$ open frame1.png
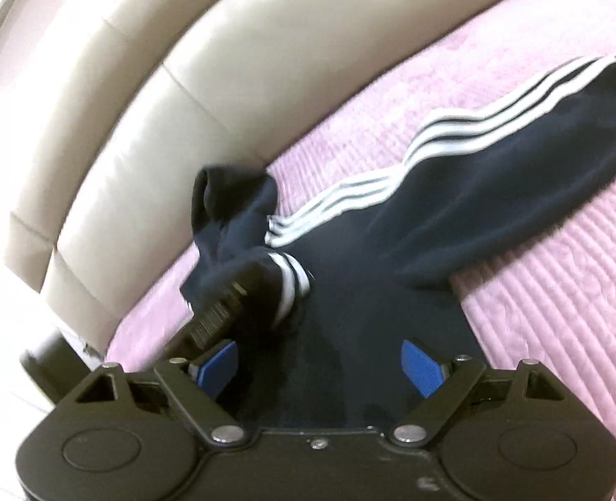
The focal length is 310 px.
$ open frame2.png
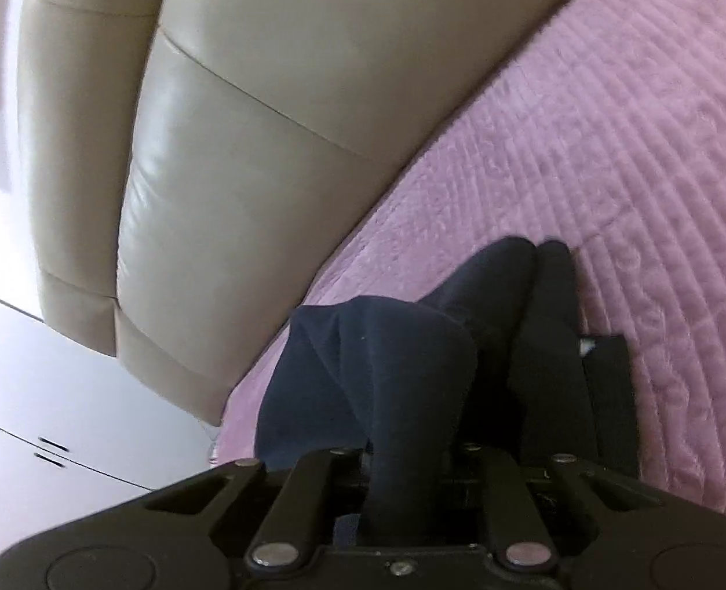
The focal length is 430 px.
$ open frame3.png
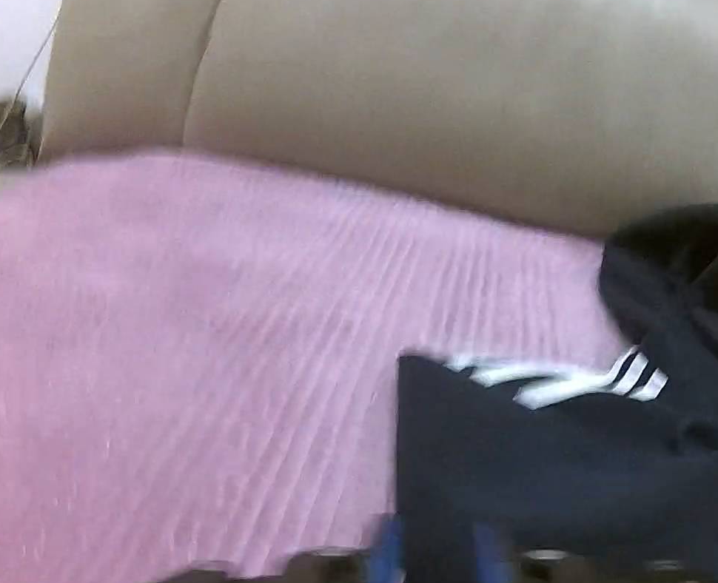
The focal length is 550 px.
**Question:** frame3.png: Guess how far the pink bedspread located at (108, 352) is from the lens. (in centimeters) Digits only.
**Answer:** 28.8

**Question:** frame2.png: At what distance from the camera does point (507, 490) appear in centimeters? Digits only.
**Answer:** 6.9

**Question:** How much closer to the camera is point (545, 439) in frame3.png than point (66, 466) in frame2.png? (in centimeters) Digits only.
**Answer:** 100.4

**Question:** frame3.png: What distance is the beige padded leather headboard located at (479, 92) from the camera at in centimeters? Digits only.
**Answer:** 51.3

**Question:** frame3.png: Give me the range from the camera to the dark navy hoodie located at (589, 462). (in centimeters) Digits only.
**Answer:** 22.4

